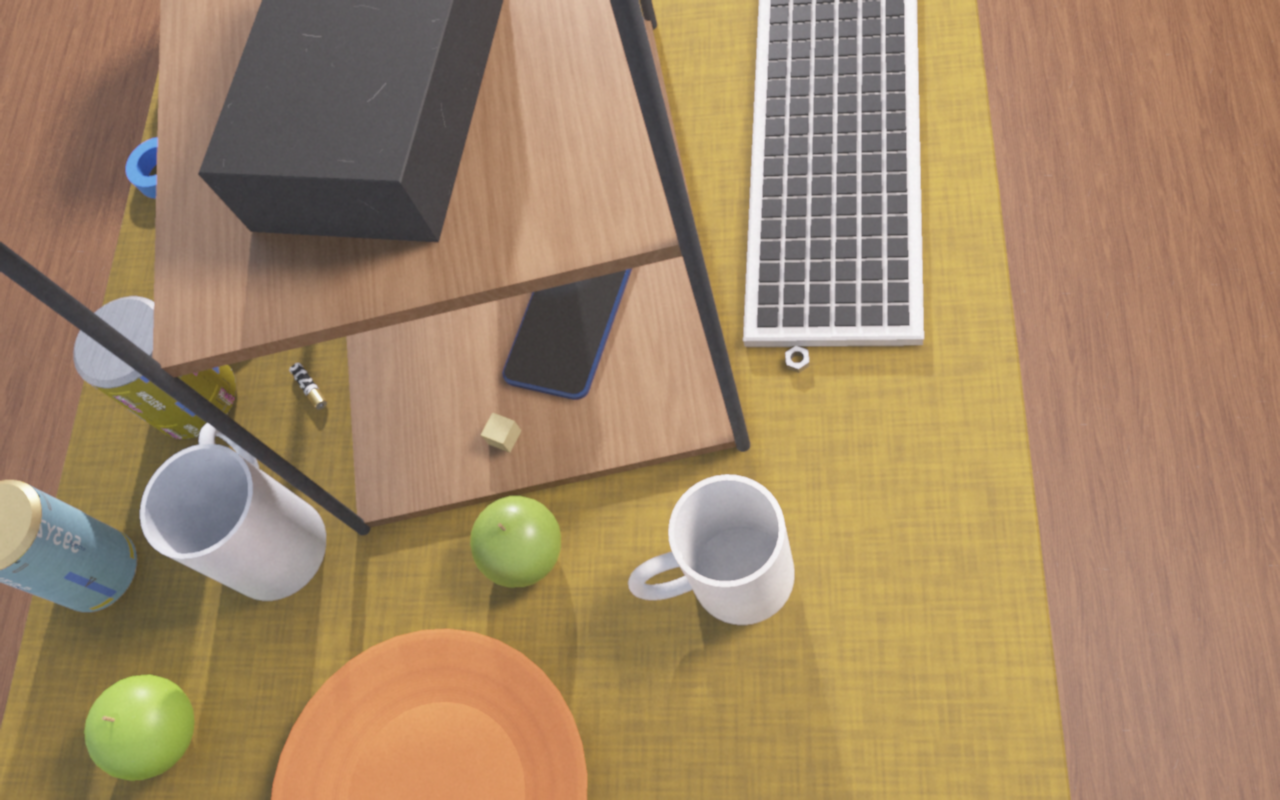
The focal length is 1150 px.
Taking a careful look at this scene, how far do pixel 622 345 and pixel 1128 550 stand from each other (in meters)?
1.11

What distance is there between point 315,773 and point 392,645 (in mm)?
98

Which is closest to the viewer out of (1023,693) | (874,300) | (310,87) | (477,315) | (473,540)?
(310,87)

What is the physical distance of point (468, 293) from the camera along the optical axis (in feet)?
1.94

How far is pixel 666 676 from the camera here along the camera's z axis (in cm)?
77.7

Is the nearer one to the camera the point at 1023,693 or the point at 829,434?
the point at 1023,693

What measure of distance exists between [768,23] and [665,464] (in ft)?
1.30

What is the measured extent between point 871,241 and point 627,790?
43.1 centimetres

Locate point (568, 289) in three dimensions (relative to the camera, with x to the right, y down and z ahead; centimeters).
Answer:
(-5.5, -8.6, 89.0)

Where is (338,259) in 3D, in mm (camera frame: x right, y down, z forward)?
(-161, -75, 614)

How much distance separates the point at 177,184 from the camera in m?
0.66

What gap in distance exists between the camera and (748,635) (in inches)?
30.64

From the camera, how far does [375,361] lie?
0.91 metres

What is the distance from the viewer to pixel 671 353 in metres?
0.86

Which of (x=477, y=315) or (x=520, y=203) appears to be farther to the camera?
(x=477, y=315)

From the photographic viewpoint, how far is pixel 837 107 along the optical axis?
0.92 m

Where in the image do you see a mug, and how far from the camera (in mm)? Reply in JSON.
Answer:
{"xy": [212, 507], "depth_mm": 842}

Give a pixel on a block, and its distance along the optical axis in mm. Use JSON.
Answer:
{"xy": [501, 432], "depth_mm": 839}

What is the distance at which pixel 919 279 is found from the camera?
0.85 meters
